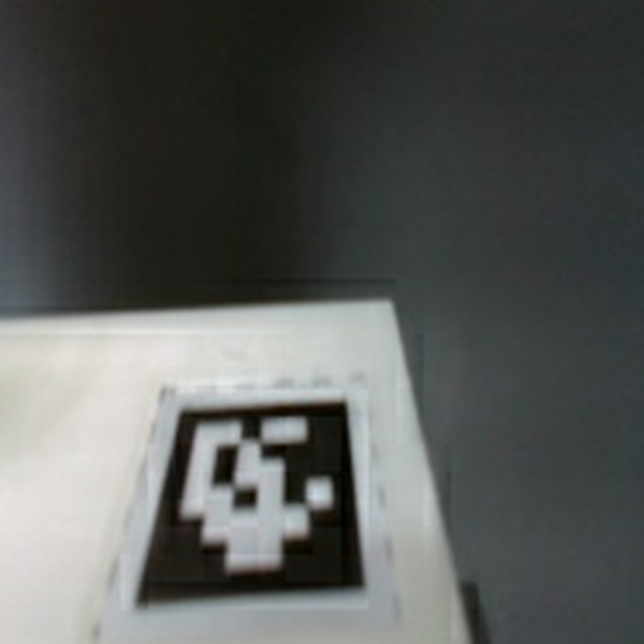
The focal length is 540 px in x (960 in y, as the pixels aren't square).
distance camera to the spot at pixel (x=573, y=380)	5.8 inches
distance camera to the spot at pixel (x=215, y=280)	5.3 inches
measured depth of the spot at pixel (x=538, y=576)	6.4 inches
